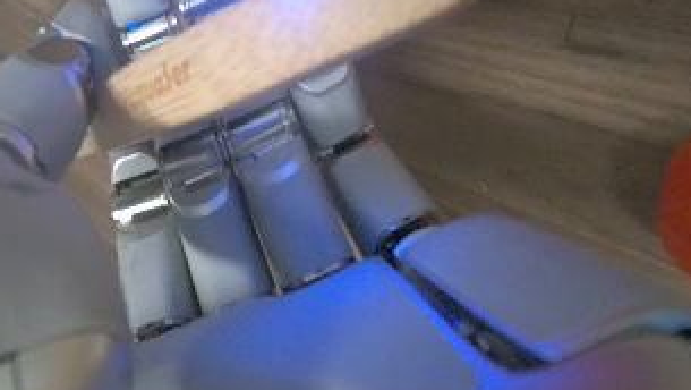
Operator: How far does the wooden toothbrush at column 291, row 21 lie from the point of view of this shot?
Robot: 98 millimeters
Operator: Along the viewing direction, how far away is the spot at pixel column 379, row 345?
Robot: 71 millimeters
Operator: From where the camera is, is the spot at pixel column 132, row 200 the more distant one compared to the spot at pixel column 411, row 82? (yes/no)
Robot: no
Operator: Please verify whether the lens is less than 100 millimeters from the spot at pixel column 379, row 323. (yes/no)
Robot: yes
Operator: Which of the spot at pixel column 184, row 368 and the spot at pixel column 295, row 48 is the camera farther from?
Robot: the spot at pixel column 295, row 48
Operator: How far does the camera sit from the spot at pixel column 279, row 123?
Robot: 115 millimeters
